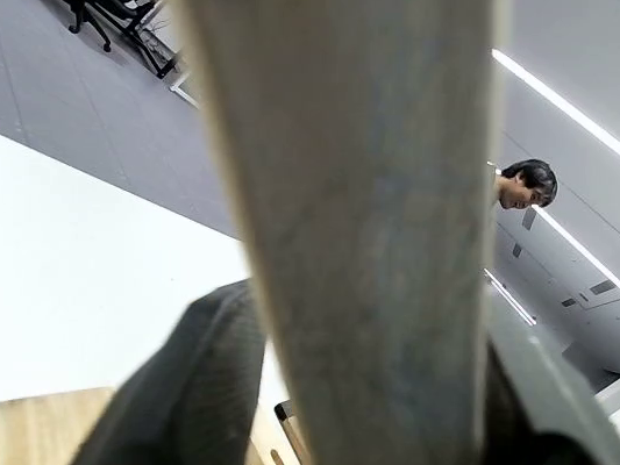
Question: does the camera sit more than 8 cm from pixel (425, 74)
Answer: no

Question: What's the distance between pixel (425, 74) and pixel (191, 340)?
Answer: ~5.5 cm

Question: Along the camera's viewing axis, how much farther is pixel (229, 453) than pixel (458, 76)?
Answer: ~2.3 cm

